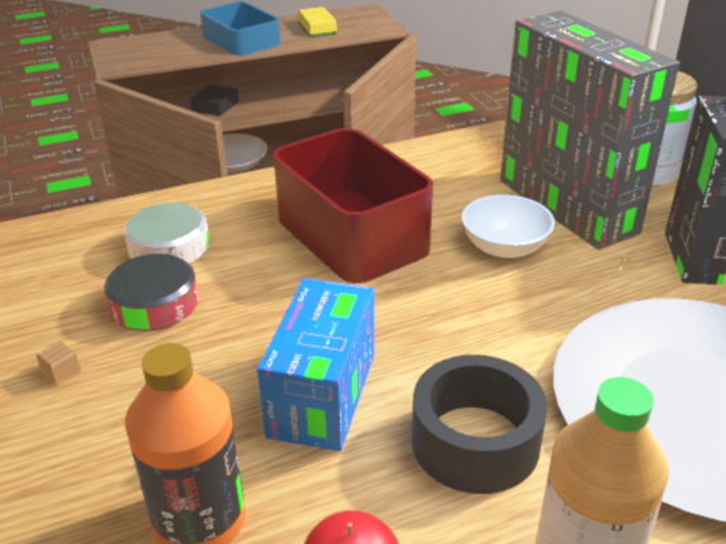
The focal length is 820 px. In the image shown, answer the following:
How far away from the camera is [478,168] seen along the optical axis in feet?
3.31

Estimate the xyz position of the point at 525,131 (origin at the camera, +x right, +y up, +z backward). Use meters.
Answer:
(0.181, 0.157, -0.909)

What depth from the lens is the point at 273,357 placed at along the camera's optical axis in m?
0.62

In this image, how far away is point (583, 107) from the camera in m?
0.81

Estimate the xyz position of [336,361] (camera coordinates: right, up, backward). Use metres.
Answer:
(-0.020, -0.067, -0.618)

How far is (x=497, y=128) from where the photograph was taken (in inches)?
43.12

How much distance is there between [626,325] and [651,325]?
0.02m

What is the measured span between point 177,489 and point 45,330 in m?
0.32

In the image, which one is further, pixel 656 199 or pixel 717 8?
pixel 717 8

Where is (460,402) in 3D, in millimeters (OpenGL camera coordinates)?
(81, -109, -679)

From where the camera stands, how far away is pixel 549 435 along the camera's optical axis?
65.8 centimetres

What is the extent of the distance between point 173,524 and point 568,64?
0.57 metres

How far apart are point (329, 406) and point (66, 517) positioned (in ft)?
0.68

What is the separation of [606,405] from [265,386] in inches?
10.76

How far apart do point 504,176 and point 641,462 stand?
561 mm

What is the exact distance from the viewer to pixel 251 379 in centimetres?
71.4

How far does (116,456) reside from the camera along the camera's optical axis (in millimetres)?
646

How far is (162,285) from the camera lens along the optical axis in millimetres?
767

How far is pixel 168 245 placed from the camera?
826 millimetres
